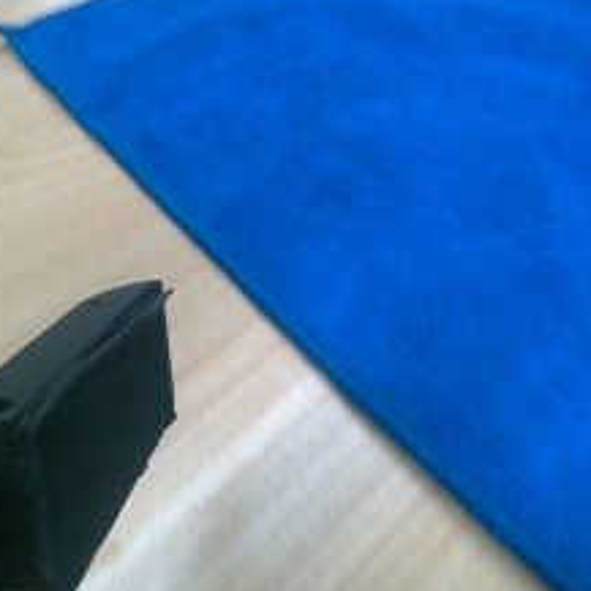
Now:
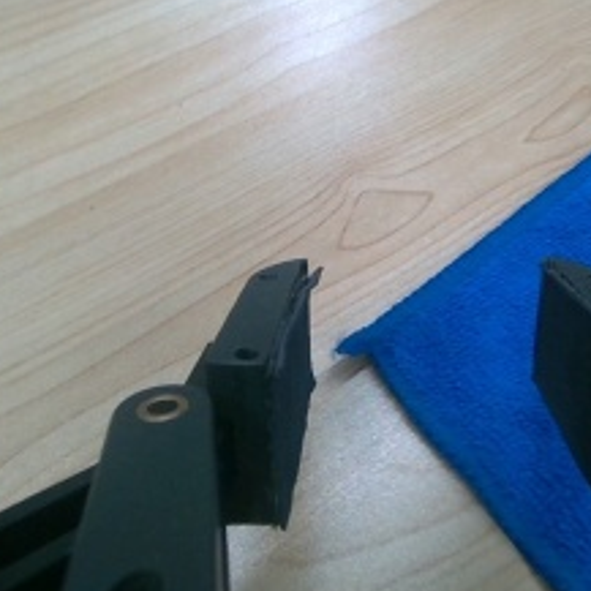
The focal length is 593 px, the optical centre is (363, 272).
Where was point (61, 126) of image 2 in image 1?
out of view
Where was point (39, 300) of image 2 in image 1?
out of view
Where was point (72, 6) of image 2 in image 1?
out of view
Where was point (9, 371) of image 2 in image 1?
out of view
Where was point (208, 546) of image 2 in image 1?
on the gripper
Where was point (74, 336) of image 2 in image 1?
out of view
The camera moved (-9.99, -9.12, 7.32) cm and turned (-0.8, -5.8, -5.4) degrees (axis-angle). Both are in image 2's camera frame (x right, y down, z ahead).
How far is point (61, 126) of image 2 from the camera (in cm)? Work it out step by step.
Match in image 1: out of view, so can't triangulate
Depth ~ 16.8 cm
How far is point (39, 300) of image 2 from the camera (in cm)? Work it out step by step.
Match in image 1: out of view, so can't triangulate
Depth ~ 14.0 cm
